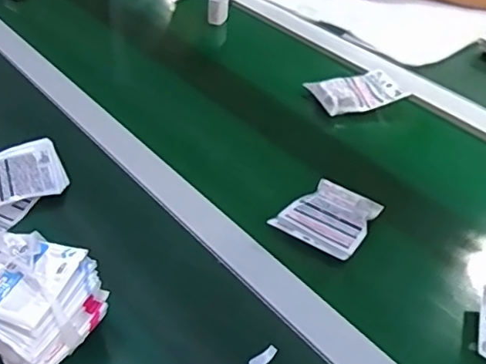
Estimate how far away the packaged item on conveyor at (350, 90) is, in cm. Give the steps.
Edges: (303, 84), (410, 94)
Actual size ≈ 16.7 cm
Size in pixels = √((410 − 303)² + (94 − 84)²) = 107 px
Focal length ≈ 580 px
Distance = focal length × actual size / size in pixels = 580 × 16.7 / 107 = 90.5 cm
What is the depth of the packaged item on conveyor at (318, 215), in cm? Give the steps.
Edges: (267, 223), (383, 207)
Actual size ≈ 14.4 cm
Size in pixels = √((383 − 267)² + (223 − 207)²) = 117 px
Distance = focal length × actual size / size in pixels = 580 × 14.4 / 117 = 71.4 cm
